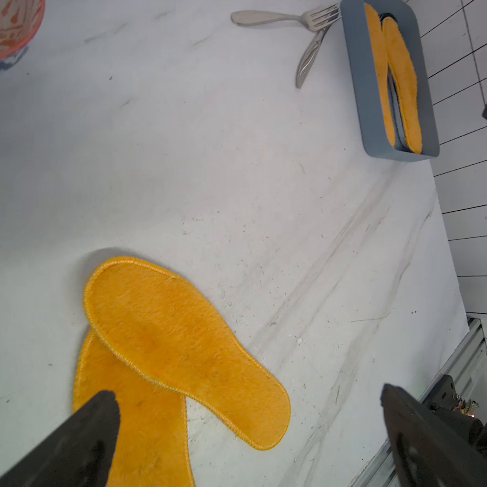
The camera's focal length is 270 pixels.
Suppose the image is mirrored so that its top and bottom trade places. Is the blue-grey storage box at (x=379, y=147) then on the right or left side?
Right

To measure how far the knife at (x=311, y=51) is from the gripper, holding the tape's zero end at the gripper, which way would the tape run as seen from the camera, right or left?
Right

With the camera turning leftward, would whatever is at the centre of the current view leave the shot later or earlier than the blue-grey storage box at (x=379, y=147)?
Later

